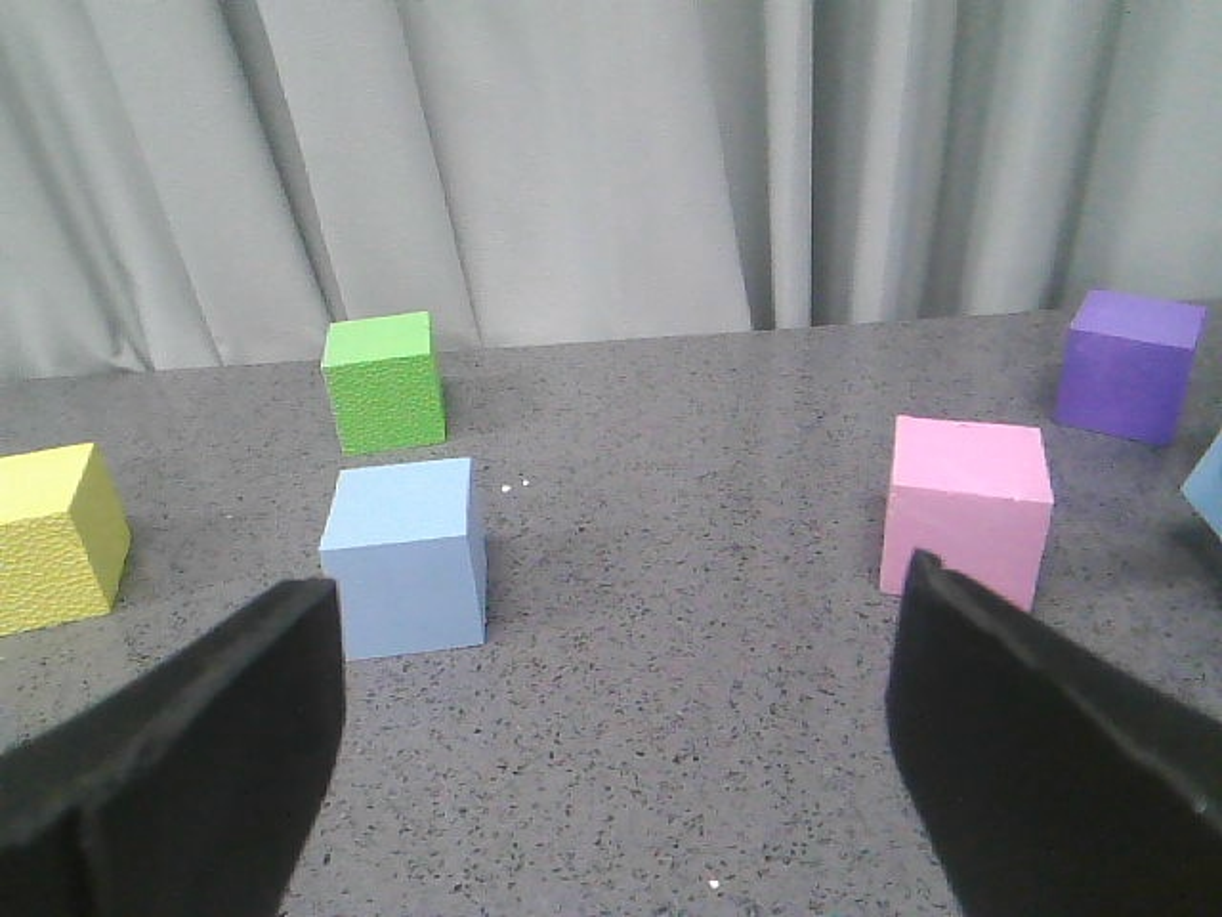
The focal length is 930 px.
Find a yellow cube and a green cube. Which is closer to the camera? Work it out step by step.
Yellow cube: pixel (60, 535), depth ≈ 42.0 cm
Green cube: pixel (382, 379), depth ≈ 53.5 cm
Compare the depths: 42.0 < 53.5
Closer: yellow cube
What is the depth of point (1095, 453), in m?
0.510
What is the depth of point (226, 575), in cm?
46.5
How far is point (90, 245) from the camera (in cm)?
64.6
